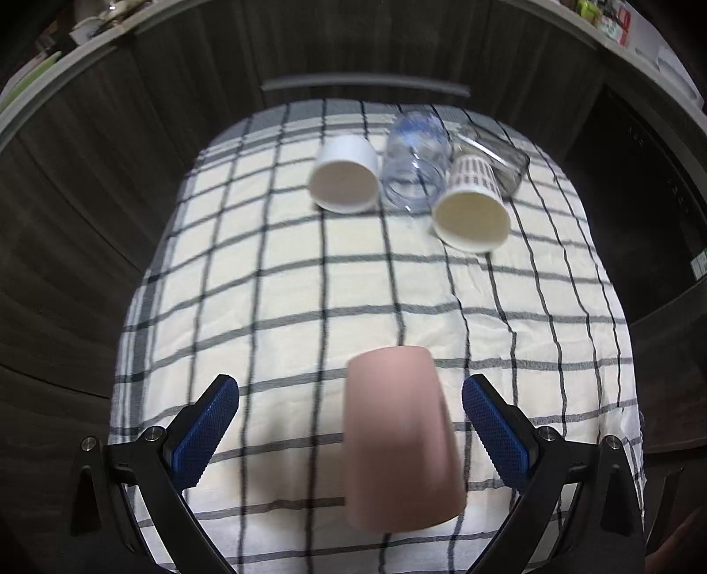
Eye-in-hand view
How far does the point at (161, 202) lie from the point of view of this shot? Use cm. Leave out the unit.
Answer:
72.8
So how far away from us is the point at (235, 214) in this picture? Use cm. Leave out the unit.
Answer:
27.2
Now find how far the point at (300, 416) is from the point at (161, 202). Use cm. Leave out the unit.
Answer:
92.1
